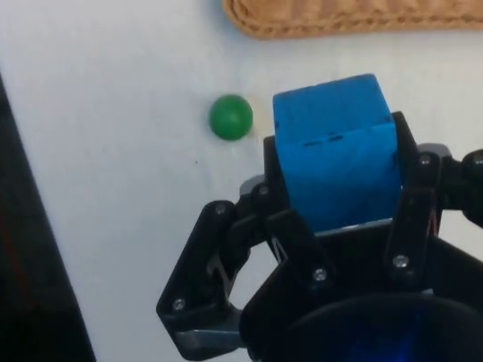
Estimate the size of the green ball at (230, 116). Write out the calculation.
Real span: about 4.2 cm
Opposite edges: (230, 95), (230, 140)
Apparent span = 140 - 95 = 45 px
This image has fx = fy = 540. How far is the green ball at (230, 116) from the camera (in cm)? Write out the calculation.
Depth = focal length * real span / apparent span = 540 * 4.2 / 45 = 50.4 cm
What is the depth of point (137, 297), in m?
0.669
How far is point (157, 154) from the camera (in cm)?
57.4
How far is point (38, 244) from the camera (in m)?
1.549
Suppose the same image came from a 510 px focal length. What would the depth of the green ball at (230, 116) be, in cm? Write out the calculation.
Depth = focal length * real span / apparent span = 510 * 4.2 / 45 = 47.6 cm
